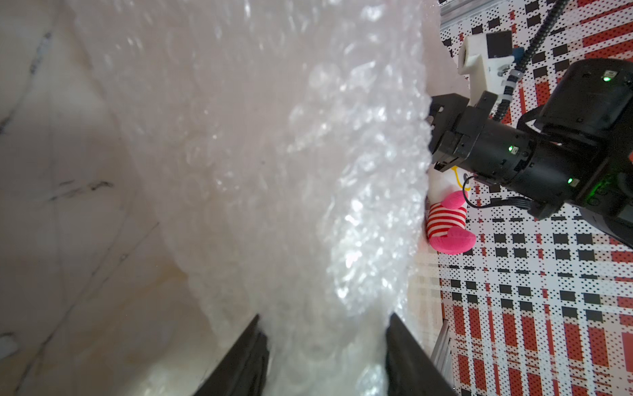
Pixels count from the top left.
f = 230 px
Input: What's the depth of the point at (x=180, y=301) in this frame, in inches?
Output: 3.9 inches
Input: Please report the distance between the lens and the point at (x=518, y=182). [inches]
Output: 9.2 inches
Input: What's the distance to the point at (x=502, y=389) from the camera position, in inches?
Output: 20.2 inches
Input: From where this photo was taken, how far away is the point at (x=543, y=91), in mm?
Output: 485 millimeters
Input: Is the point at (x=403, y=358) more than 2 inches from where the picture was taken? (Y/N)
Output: Y
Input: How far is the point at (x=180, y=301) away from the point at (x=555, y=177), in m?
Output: 0.322 meters
